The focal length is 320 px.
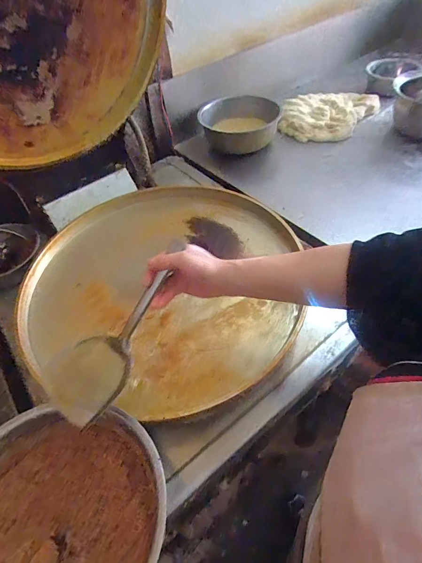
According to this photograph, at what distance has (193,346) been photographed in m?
0.556

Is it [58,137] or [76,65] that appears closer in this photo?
[76,65]

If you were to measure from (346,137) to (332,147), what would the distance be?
2.79 inches

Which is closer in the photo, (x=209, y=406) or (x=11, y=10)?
(x=209, y=406)

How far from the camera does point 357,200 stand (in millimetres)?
953

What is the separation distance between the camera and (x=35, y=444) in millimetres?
470

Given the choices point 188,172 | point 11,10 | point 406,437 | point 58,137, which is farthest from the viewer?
point 188,172

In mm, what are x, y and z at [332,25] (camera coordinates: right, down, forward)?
(440, -926, 1162)

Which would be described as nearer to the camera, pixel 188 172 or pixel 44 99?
pixel 44 99

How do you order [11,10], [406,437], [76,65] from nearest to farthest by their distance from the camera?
[406,437] < [11,10] < [76,65]

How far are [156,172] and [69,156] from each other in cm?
29.3

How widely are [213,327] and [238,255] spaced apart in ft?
0.658

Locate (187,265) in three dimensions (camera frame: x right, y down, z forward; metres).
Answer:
(-0.031, -0.021, 0.418)

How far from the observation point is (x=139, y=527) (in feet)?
1.328

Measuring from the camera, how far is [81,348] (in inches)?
17.86

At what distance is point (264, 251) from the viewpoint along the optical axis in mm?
687

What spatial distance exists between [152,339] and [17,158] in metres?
0.516

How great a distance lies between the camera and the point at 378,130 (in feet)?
3.448

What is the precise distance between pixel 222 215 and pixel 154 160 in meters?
0.409

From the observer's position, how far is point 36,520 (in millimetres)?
430

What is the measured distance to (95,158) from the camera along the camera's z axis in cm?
83.1

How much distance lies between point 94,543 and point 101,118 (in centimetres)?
82.7

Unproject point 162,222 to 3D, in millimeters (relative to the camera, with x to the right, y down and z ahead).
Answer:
(-114, -138, 751)
